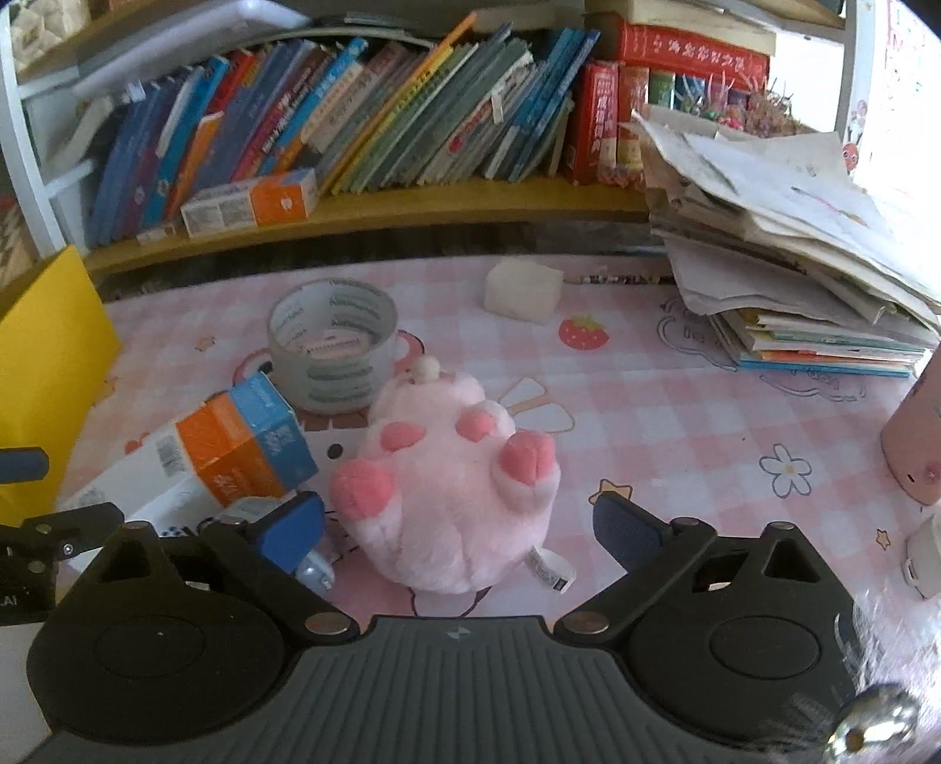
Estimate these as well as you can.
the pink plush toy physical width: 8 centimeters
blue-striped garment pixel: not in this picture
